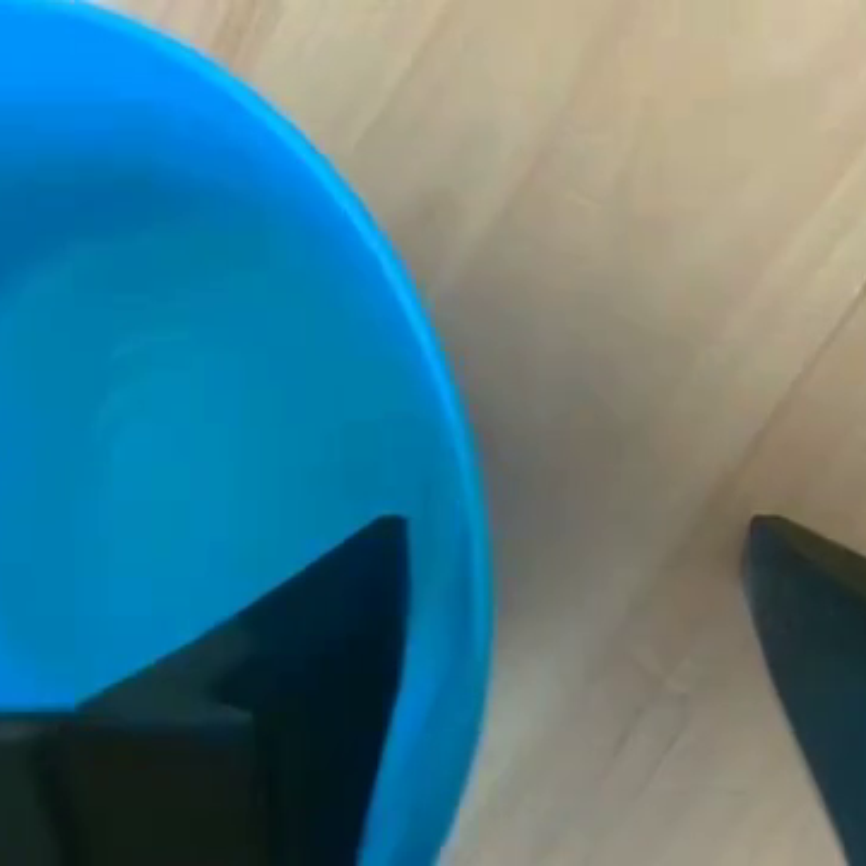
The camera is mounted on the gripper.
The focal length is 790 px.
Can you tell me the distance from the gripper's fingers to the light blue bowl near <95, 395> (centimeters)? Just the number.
10.1
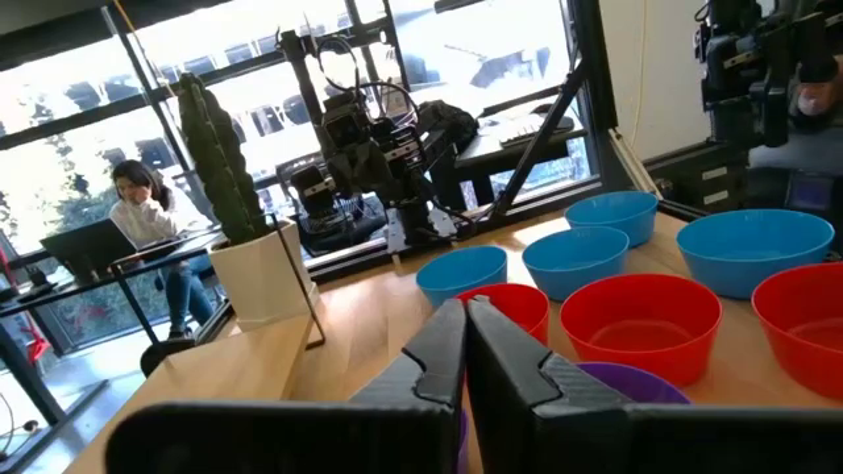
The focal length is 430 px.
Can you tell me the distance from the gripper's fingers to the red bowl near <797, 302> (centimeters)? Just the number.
36.8
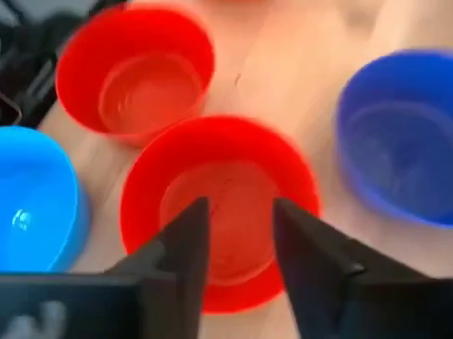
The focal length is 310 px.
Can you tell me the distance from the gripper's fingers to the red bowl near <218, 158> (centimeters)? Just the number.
17.2
